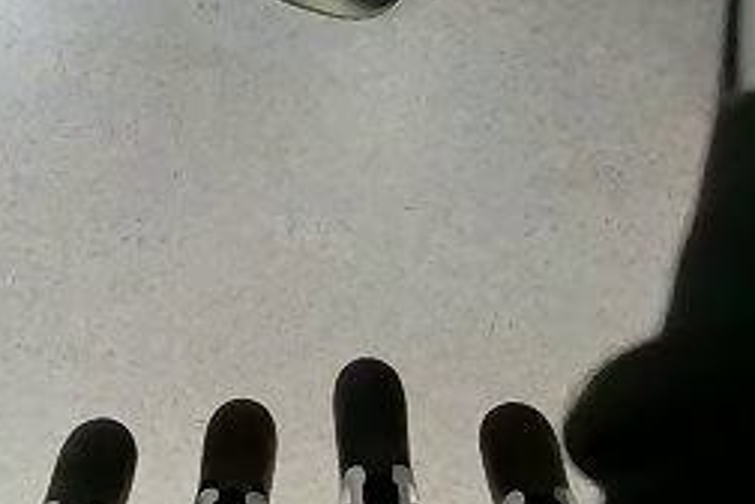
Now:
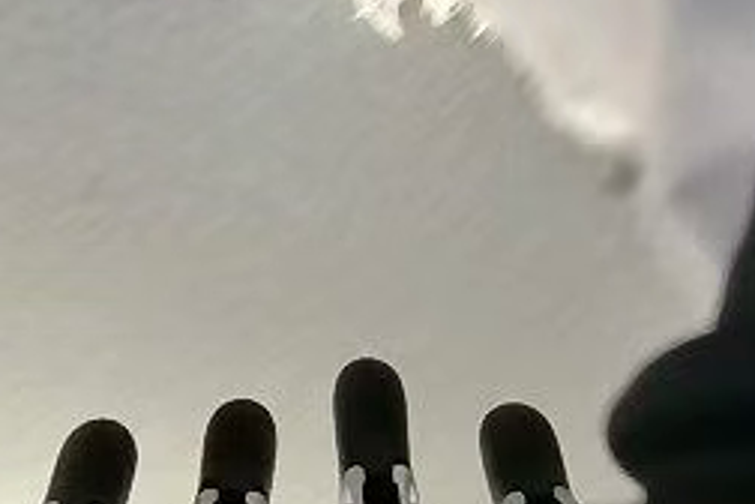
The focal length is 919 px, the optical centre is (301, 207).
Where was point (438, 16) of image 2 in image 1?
out of view
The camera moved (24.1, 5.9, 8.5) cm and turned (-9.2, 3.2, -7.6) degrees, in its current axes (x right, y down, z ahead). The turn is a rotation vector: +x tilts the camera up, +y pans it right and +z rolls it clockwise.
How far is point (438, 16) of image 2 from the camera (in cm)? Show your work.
Same point in image 1: out of view, so can't triangulate
Depth by eye: about 48.8 cm
